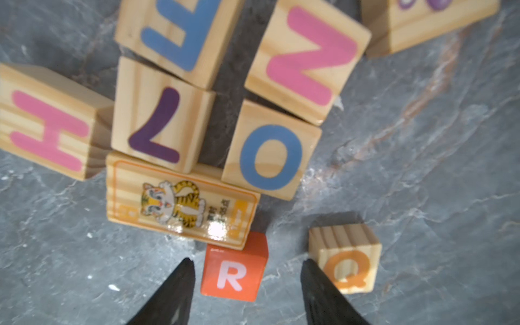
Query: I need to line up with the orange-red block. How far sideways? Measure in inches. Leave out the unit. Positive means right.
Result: -0.3
